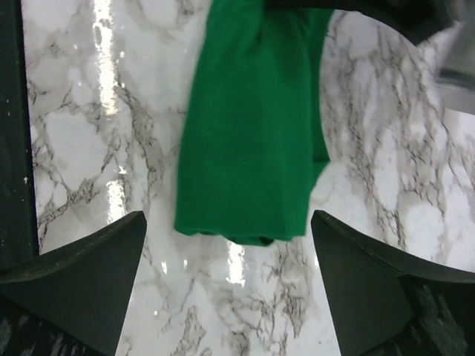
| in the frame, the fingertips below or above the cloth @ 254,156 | Below. |
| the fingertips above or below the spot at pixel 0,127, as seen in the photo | Below. |
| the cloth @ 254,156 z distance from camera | 19.0 cm. |
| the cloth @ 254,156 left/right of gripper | Right. |
